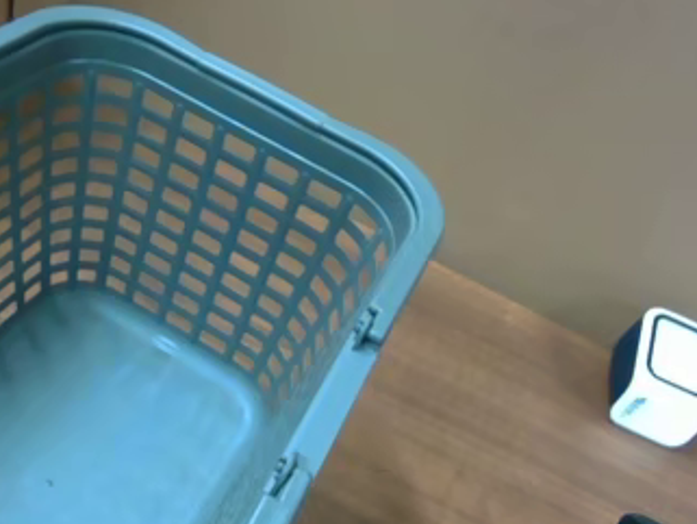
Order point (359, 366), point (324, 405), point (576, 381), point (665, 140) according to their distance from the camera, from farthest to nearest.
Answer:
point (576, 381) > point (665, 140) > point (359, 366) > point (324, 405)

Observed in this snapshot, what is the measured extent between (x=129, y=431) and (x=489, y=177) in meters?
0.502

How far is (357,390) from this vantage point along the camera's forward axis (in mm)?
335

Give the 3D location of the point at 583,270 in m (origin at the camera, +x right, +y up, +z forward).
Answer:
(0.271, -0.012, 0.871)

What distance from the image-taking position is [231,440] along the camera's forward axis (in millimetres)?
571

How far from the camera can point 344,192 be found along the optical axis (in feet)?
1.625

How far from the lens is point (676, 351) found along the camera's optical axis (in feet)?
2.641

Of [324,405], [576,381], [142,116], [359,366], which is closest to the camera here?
[324,405]

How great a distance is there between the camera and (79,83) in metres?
0.491

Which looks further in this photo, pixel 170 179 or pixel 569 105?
pixel 569 105

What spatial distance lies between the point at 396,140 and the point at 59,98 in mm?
444

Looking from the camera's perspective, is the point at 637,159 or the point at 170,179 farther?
the point at 637,159

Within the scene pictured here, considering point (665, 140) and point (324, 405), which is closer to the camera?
point (324, 405)

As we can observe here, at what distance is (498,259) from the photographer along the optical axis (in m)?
0.894

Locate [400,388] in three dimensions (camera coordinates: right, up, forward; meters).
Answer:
(0.051, -0.129, 0.726)

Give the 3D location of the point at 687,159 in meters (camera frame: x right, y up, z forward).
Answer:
(0.338, 0.102, 0.768)

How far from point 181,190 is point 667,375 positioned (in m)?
0.555

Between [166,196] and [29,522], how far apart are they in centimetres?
26.5

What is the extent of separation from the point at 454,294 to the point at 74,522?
0.529 metres

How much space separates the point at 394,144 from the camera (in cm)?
84.6

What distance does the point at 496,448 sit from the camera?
712mm

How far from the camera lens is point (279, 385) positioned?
576 mm

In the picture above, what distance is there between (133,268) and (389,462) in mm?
293
